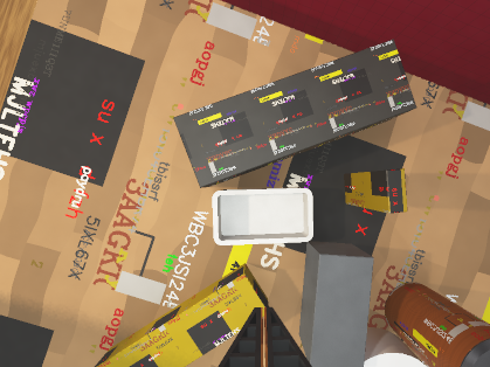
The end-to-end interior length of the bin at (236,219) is 95 millimetres.
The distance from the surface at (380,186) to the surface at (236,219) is 157 millimetres.
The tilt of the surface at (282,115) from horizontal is 0°.
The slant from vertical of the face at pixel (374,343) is 0°.
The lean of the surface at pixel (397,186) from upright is 90°.
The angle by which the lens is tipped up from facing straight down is 1°.
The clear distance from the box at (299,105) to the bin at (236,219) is 8 millimetres.
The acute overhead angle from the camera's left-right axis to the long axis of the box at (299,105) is 21°.
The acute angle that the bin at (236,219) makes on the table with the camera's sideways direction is 2°.
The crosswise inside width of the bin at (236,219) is 48 millimetres.
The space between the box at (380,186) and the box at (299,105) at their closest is 41 millimetres.
